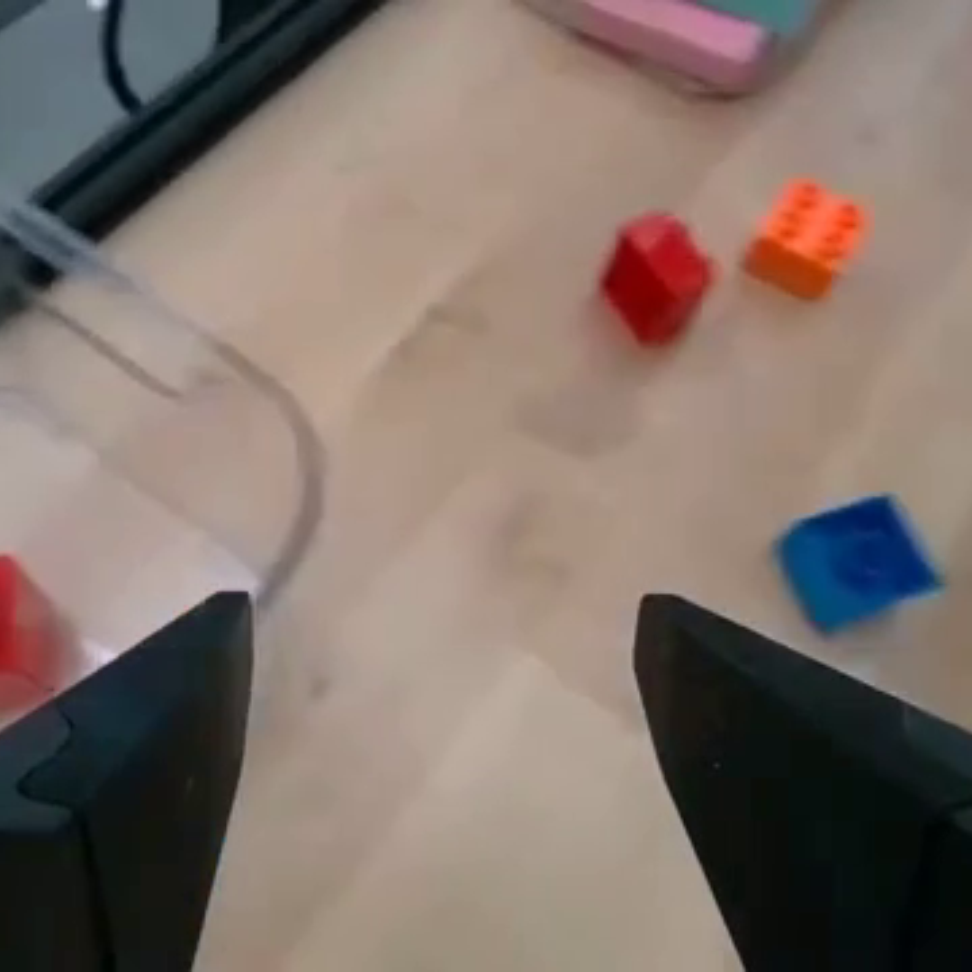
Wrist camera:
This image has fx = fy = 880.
[request] Starting your eye at the orange block at <816, 228> in the image and moving it to the red block at <660, 268>, does your gaze move right or left?
[reply] left
[request] Someone who gets it wrong says the red block at <660, 268> is on which side of the gripper in the camera view, right or left?
[reply] left
